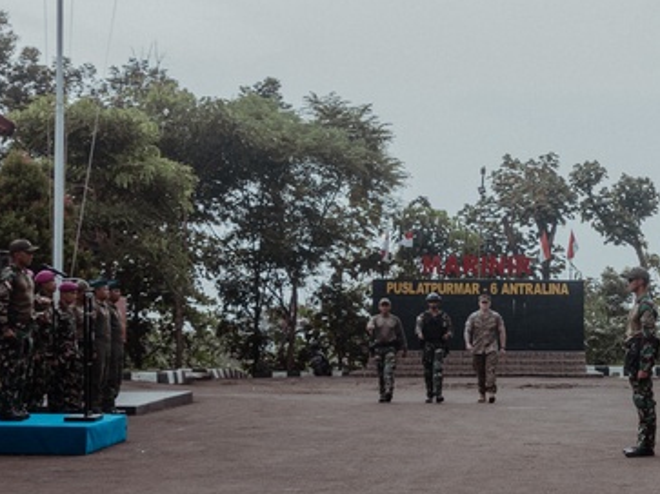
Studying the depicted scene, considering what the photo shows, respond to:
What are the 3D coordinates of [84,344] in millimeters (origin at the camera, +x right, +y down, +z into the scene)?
(-2484, 983, 13216)

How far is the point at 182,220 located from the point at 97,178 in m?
2.16

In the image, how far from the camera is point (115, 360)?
15499 millimetres

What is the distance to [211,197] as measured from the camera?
3224cm

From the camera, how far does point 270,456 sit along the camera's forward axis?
11.7m

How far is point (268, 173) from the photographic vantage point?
3187 cm

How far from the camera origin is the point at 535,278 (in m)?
30.4

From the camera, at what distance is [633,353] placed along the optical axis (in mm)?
11322

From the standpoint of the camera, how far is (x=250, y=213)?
32.2m

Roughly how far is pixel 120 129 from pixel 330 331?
28.2 ft

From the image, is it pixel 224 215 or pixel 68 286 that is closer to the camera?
pixel 68 286

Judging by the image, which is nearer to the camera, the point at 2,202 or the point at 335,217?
the point at 2,202

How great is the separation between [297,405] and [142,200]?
341 inches

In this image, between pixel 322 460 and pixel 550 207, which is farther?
pixel 550 207

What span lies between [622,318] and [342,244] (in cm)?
831

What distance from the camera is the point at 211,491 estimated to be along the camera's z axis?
374 inches

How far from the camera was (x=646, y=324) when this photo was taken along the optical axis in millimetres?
11358

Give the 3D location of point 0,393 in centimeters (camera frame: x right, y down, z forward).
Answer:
(-318, 141, 1271)

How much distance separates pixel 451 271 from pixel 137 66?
1188 cm

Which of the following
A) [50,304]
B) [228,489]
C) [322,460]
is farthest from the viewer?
[50,304]

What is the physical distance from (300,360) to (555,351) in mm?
6411

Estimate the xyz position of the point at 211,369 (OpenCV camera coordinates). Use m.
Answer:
(-2.64, 2.77, 29.09)

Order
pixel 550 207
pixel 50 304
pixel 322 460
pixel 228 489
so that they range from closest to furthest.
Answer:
pixel 228 489, pixel 322 460, pixel 50 304, pixel 550 207
